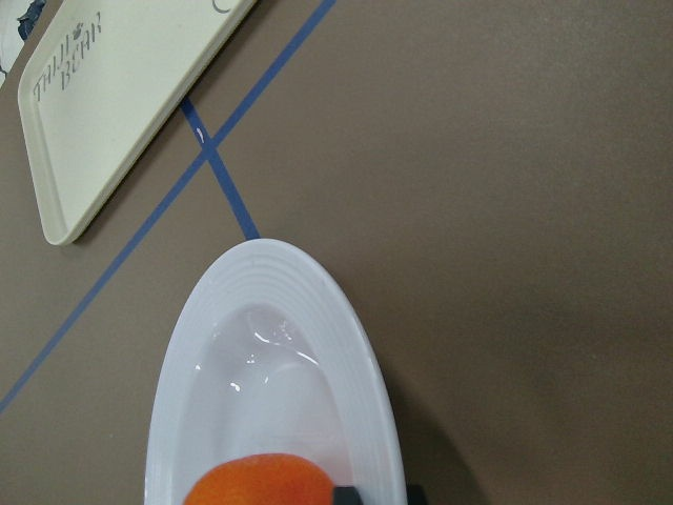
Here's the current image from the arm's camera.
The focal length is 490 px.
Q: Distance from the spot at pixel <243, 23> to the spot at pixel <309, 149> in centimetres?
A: ~12.9 cm
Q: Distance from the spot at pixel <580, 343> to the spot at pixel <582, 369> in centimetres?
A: ~1.0 cm
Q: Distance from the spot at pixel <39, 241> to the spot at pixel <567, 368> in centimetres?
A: ~47.8 cm
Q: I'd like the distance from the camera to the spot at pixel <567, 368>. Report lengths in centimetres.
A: ~18.6 cm
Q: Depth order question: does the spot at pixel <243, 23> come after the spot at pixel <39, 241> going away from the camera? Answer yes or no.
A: No
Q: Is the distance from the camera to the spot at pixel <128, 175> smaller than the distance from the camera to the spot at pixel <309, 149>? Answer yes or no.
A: No
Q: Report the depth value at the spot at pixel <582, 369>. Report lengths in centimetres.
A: ~18.3 cm
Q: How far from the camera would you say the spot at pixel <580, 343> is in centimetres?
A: ~18.5 cm
